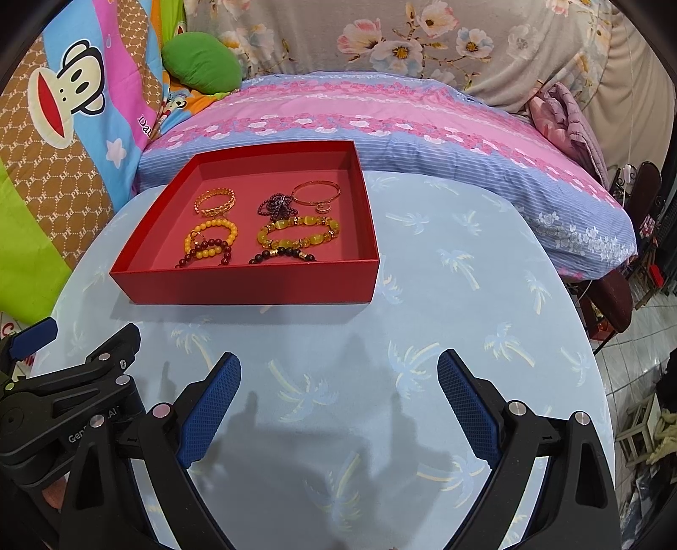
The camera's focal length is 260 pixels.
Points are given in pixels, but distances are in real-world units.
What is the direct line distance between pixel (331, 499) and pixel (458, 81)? 1.322 m
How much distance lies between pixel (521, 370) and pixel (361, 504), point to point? 0.163 m
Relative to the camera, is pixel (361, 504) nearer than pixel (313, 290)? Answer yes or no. yes
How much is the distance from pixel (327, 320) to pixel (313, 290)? 0.026 m
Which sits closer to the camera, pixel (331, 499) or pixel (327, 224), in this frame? pixel (331, 499)
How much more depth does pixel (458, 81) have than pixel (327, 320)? 0.585 m
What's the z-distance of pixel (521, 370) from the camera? 0.174 m
